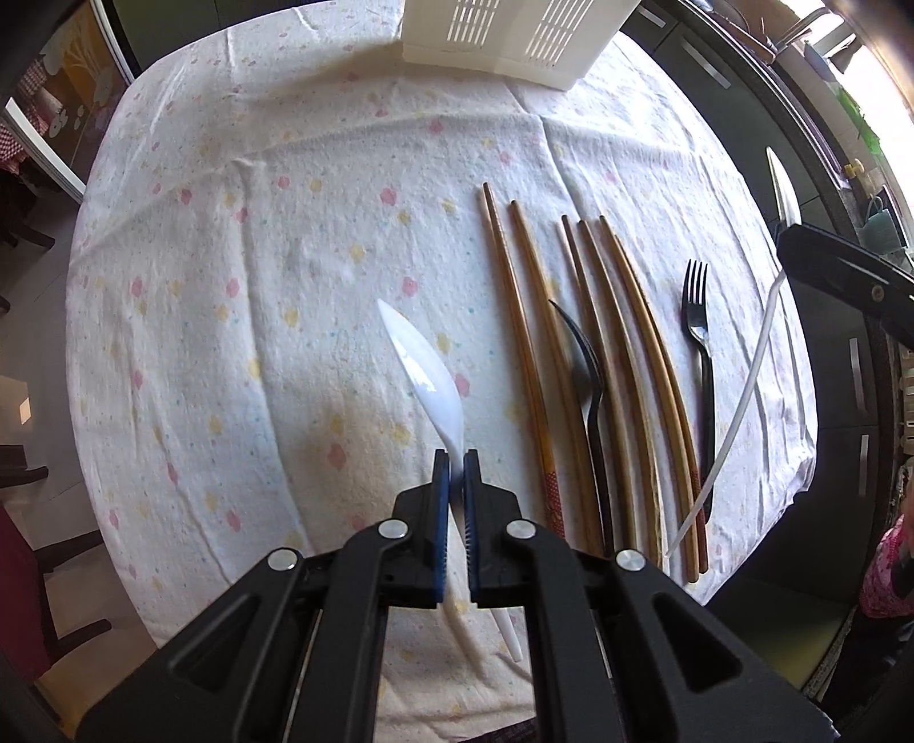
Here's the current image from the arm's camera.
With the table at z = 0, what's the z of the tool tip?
1.7 cm
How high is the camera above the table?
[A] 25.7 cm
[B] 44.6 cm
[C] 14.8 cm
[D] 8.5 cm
C
